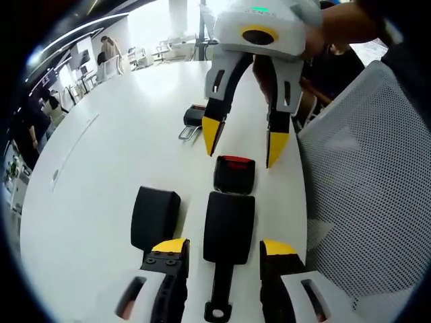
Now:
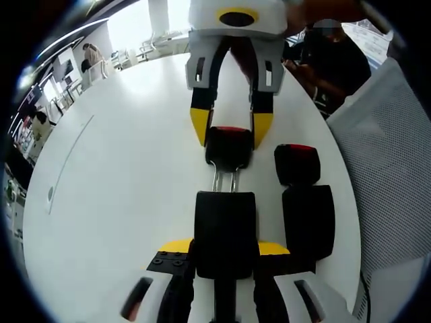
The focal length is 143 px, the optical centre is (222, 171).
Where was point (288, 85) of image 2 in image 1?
hidden
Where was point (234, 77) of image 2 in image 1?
hidden
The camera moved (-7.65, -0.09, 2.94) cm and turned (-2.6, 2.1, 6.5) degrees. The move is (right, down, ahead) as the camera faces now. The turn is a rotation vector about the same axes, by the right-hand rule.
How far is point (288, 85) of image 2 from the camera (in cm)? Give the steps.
Match in image 1: hidden, so can't triangulate
Depth by eye ≈ 27.6 cm
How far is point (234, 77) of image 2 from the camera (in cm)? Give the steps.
Match in image 1: hidden, so can't triangulate
Depth by eye ≈ 28.2 cm
